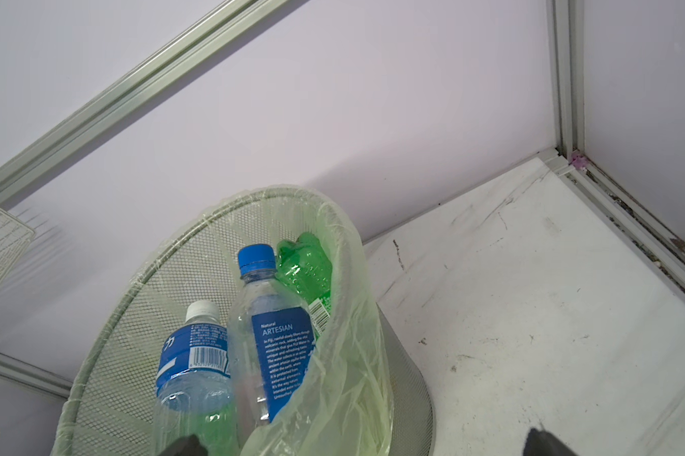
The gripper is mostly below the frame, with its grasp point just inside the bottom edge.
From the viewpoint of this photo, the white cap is 13.3 inches away.
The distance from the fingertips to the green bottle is 9.6 inches.
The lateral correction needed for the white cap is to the left.
